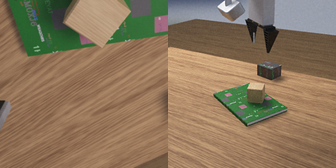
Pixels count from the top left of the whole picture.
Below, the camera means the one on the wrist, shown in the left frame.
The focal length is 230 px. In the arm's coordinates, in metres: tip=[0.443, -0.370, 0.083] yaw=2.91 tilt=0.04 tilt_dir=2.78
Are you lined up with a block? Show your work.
Block: at (96, 18)
Going straight down, the gripper lands at: (89, 27)
Gap right in the image ≈ 0.005 m
Gap up in the image ≈ 0.007 m
Image right, in the arm's axes = (cos(yaw), sin(yaw)) = (cos(2.91), sin(2.91)) = (-0.973, 0.230)
Image up, in the arm's axes = (-sin(yaw), cos(yaw)) = (-0.230, -0.973)
Move = gap right × image right + gap up × image up = 0.005 × (-0.973, 0.230) + 0.007 × (-0.230, -0.973) = (-0.006, -0.006) m
Target = tip + move = (0.443, -0.370) + (-0.006, -0.006) = (0.437, -0.376) m
Distance to move = √((-0.006)² + (-0.006)²) = 0.008 m
Lined up (within 0.02 m)? 0.008 < 0.02, so yes
